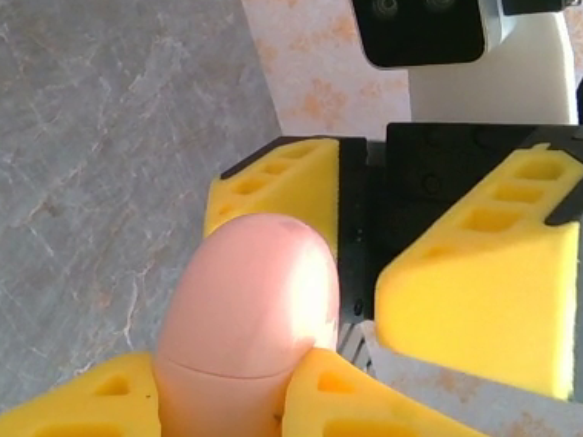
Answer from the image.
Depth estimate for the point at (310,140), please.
191 mm
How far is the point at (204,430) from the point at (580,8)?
612 mm
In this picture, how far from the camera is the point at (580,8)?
579 mm
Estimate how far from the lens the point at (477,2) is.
167 mm
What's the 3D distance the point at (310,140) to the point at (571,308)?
94 mm
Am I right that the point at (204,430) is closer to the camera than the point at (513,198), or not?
Yes
